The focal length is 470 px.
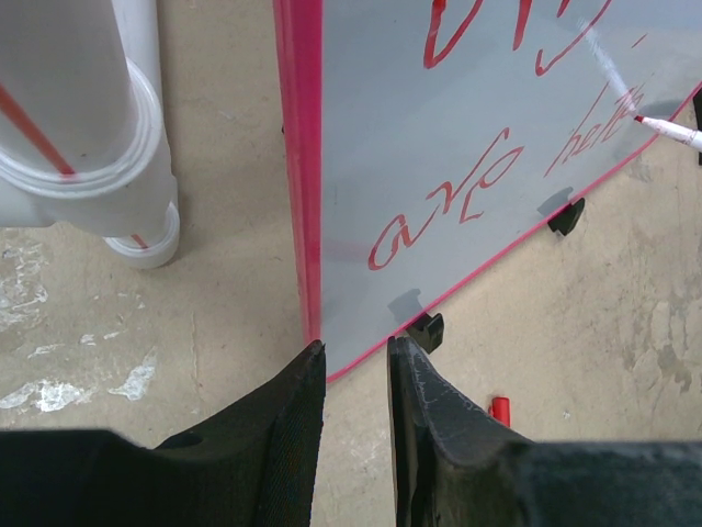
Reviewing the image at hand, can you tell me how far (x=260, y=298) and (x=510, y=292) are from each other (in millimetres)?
181

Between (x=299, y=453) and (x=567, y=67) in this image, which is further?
(x=567, y=67)

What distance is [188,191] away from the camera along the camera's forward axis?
280 mm

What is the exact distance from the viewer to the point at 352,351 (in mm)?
249

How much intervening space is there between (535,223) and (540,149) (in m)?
0.133

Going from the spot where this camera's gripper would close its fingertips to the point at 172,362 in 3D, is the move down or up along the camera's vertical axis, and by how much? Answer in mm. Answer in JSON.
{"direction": "down", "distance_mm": 29}

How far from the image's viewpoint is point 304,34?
0.245ft

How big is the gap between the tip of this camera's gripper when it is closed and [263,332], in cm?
14.6

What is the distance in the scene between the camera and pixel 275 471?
0.069 m

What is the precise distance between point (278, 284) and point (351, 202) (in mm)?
174

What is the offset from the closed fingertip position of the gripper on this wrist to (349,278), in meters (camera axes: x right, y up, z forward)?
(-0.005, 0.020, 0.016)

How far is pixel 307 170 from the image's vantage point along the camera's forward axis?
0.335 ft

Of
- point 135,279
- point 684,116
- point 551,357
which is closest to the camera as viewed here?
point 135,279

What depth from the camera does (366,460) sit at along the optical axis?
0.291 meters

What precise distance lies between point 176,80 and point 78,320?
14.6cm

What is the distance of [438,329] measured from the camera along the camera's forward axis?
0.289 metres

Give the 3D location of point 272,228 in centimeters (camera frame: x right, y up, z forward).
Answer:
(-4.7, 2.1, 29.2)

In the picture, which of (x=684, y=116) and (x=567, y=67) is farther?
(x=684, y=116)

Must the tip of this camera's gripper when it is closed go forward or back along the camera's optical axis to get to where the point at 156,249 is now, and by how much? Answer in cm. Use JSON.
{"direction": "forward", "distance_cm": 7.7}

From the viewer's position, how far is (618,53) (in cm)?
16.5

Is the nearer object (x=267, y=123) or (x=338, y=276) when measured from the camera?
(x=338, y=276)

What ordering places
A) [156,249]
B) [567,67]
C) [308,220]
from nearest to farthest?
[308,220] → [567,67] → [156,249]

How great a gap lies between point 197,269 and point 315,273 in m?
0.152

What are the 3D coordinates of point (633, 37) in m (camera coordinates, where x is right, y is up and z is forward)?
(0.102, 0.081, 0.161)

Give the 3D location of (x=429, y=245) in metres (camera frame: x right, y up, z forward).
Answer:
(0.033, 0.007, 0.194)

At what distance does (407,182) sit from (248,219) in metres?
0.171

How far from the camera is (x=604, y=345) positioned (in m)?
0.365
